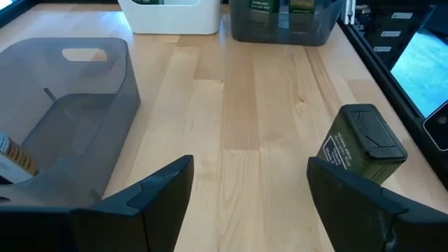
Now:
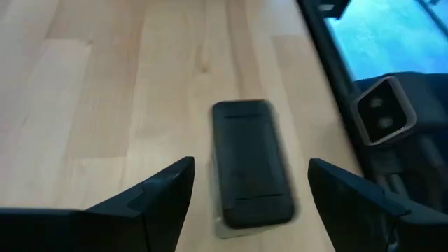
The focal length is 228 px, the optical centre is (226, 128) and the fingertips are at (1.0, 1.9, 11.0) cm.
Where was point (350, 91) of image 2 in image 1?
[416, 116]
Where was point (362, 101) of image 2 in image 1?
[429, 121]
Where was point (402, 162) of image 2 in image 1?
out of view
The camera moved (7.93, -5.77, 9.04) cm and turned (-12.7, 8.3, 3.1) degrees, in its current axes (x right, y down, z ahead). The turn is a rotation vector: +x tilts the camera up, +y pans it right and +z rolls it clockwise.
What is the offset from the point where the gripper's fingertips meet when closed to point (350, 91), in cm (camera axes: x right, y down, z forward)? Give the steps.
Same point in image 1: (416, 116)
Lens distortion: small
Corrected for the turn = (416, 116) rotated by (12.7, -8.3, -3.1) degrees = (370, 59)
Parallax in y = 59 - 91 = -32 px
Pixels from centre = 59 - 128 = -69 px
Depth = (focal length × move down - pixels from centre × move ahead) / parallax = (228 × (-5.77) - (-69) × 9.04) / (-32) = (-1315.56 - (-623.76)) / (-32) = -691.8 / (-32) = 21.6 cm
Right of the camera ≈ 11.9 cm
Down from the camera ≈ -3.6 cm
From the fingertips = (right, down, depth) - fingertips = (11.9, -3.6, 21.6) - (1.0, 1.9, 11.0) = (10.9, -5.5, 10.6) cm
Between the fingers? no
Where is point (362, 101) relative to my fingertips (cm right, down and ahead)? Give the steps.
Same point in image 1: (429, 121)
Lens distortion: small
Corrected for the turn = (429, 121) rotated by (12.7, -8.3, -3.1) degrees = (380, 63)
Parallax in y = 63 - 101 = -38 px
Pixels from centre = 63 - 128 = -65 px
Depth = (focal length × move down - pixels from centre × move ahead) / parallax = (228 × (-5.77) - (-65) × 9.04) / (-38) = (-1315.56 - (-587.6)) / (-38) = -727.96 / (-38) = 19.2 cm
Right of the camera ≈ 11.6 cm
Down from the camera ≈ -2.3 cm
From the fingertips = (right, down, depth) - fingertips = (11.6, -2.3, 19.2) - (1.0, 1.9, 11.0) = (10.6, -4.2, 8.2) cm
Between the fingers? no
